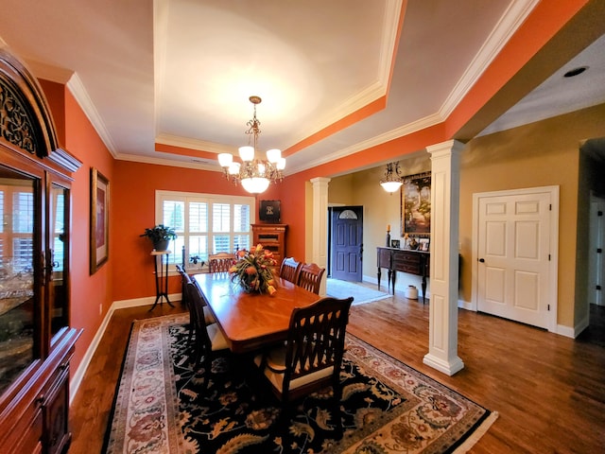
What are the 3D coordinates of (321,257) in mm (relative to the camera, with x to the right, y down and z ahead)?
(361, 572, 4535)

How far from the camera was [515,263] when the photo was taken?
149 inches

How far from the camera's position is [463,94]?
2.02 m

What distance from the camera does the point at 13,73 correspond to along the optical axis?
89 cm

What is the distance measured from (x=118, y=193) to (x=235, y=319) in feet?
12.3

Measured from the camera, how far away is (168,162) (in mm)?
4523

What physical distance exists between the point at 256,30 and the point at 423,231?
470cm

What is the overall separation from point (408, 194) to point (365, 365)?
13.2 feet

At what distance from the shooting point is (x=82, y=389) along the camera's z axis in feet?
6.98

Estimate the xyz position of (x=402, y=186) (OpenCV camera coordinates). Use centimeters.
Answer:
(228, -92, 557)

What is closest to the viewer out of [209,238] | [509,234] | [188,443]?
[188,443]

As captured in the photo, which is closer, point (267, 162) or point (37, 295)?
point (37, 295)

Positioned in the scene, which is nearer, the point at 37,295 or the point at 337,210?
the point at 37,295

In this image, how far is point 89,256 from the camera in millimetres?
2652

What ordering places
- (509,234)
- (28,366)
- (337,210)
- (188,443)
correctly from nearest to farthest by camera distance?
(28,366)
(188,443)
(509,234)
(337,210)

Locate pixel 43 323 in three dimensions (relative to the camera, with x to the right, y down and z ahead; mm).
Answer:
(-1253, 465, 1182)

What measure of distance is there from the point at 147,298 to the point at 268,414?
11.9 ft

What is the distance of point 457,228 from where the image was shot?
2498mm

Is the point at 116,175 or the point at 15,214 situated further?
the point at 116,175

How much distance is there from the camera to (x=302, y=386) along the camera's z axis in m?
1.58

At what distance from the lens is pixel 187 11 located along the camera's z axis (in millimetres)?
1608

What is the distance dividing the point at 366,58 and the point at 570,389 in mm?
3441

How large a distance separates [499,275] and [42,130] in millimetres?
5365
